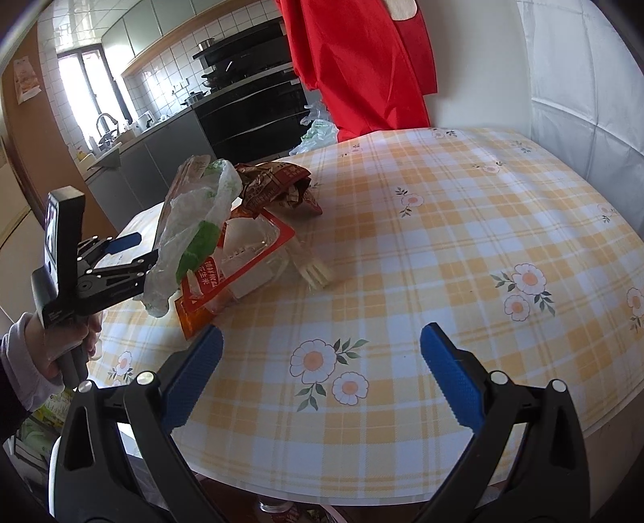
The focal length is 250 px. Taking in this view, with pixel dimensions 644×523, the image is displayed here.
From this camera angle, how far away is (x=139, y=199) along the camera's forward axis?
135.9 centimetres

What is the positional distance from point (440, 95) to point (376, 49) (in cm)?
17.7

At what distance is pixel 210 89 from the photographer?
173.2 cm

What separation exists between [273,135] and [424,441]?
2086 mm

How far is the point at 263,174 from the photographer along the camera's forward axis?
0.279 m

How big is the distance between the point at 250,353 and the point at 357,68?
524 mm

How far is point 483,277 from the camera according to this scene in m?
0.195

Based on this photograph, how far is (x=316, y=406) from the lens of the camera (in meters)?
0.160

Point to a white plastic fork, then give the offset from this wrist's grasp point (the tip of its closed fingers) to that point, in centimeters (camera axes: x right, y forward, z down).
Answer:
[314, 269], offset (-1.0, 11.3, -2.5)

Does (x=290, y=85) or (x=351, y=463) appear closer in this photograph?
(x=351, y=463)

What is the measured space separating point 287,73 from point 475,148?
1673 mm

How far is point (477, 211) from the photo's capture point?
0.841 ft

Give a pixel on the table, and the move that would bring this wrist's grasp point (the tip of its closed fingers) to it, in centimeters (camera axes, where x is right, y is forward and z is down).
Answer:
[463, 225], offset (15.7, 11.8, -7.3)

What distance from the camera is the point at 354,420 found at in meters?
0.146

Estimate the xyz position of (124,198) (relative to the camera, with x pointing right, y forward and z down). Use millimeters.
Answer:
(-1315, 1215, -395)

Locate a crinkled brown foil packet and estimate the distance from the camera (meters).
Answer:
(274, 185), 0.270 meters

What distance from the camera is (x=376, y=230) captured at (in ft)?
0.921

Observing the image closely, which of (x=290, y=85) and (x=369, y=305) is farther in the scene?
(x=290, y=85)

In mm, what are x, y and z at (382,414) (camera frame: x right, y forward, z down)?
(41, 144, 109)

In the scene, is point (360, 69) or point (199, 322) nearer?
point (199, 322)

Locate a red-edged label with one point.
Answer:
(249, 257)

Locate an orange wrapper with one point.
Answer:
(191, 317)
